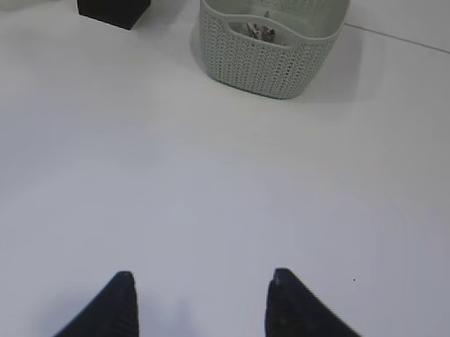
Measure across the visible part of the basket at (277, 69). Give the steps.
Actual span: about 13.6 cm
Opposite edges: (202, 49), (330, 49)
Span in pixels = 330 - 202 = 128 px
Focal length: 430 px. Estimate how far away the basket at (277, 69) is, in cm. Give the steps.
Distance = focal length * actual span / span in pixels = 430 * 13.6 / 128 = 45.7 cm
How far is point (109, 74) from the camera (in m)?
0.488
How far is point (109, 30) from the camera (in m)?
0.534
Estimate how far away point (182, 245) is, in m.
0.370
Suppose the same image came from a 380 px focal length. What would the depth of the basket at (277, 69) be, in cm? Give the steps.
Distance = focal length * actual span / span in pixels = 380 * 13.6 / 128 = 40.4 cm
